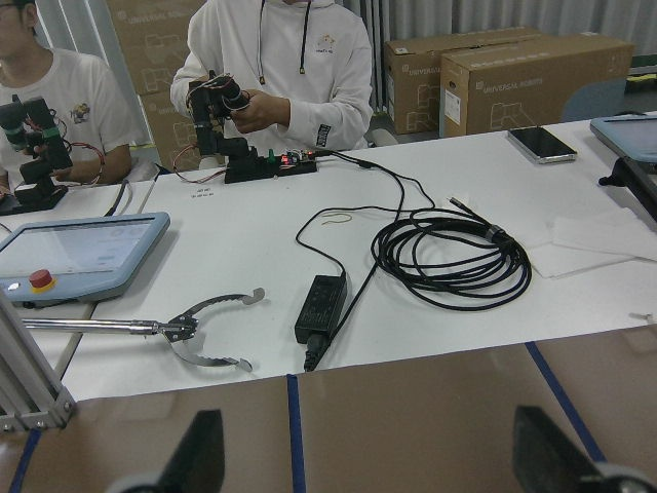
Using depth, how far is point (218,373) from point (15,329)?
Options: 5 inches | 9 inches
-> 9 inches
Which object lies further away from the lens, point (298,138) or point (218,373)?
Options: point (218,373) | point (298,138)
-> point (298,138)
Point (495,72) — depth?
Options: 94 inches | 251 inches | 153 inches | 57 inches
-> 94 inches
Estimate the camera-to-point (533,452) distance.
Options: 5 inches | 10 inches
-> 5 inches
